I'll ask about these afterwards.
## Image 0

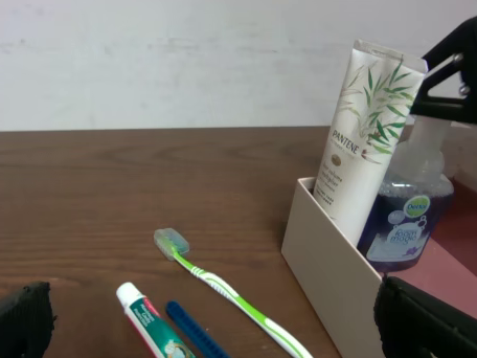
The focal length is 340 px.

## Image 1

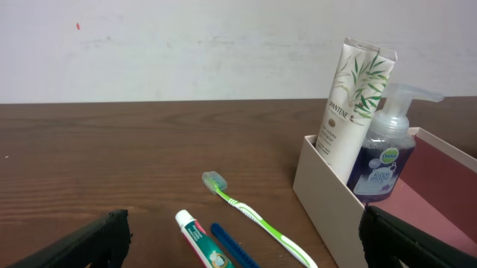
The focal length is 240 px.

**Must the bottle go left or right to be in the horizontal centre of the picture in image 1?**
left

